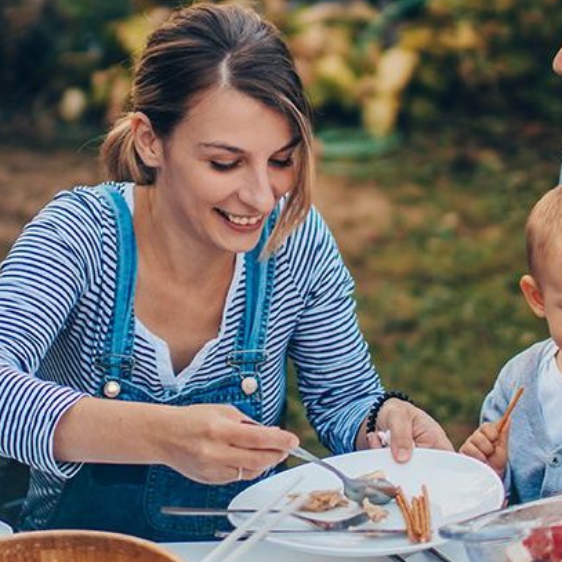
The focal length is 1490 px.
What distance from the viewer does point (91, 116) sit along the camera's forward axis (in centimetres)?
627

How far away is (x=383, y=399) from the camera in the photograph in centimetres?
223

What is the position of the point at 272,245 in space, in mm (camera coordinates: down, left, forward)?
(-52, 12, 2167)

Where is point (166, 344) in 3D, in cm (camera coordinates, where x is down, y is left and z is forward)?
(9, 16, 214)

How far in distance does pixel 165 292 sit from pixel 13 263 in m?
0.22

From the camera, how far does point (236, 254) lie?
217 centimetres

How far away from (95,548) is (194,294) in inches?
25.6

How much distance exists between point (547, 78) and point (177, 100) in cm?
407

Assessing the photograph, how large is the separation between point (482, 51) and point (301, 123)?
13.0 ft

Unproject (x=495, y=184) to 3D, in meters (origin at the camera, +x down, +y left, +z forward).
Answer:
(-0.36, -0.79, 5.51)

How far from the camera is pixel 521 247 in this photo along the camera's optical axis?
5.04 m

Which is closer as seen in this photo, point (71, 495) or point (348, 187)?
point (71, 495)

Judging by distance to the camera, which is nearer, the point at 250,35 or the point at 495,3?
the point at 250,35

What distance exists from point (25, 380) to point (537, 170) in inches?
153

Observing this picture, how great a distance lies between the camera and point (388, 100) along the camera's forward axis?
5.98 meters

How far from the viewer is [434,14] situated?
6069mm

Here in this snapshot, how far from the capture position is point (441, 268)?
4.95m

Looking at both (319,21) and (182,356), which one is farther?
(319,21)

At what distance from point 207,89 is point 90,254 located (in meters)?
0.29

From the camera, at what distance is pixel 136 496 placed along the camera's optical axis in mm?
2118

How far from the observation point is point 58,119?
6.32m
